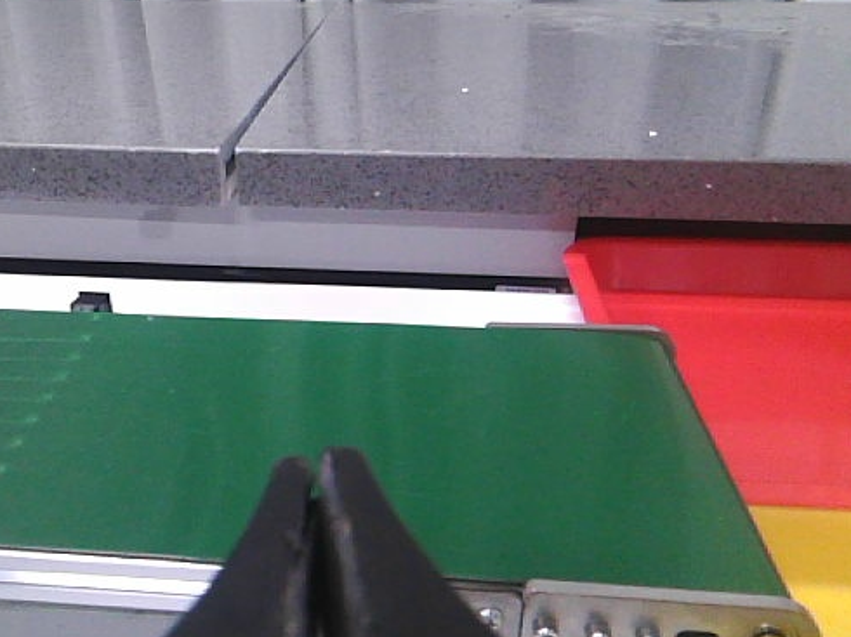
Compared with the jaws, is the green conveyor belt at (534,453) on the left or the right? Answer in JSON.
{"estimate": "right"}

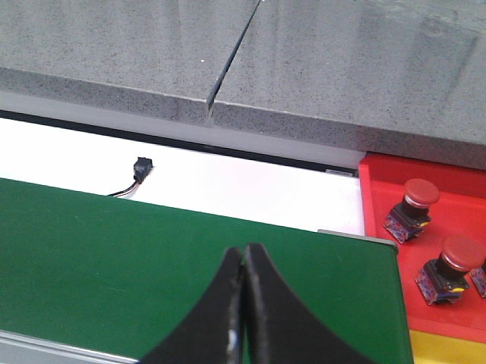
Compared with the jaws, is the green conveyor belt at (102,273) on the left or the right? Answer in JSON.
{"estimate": "left"}

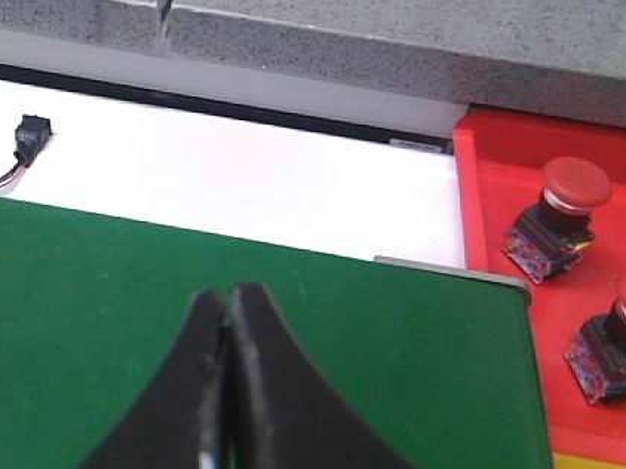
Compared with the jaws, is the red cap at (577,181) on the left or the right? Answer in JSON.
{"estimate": "right"}

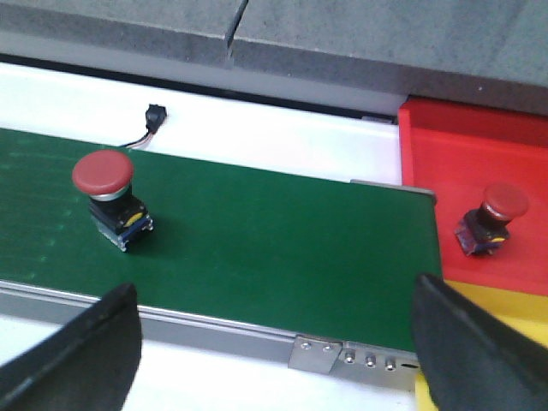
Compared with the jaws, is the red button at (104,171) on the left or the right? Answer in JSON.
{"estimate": "left"}

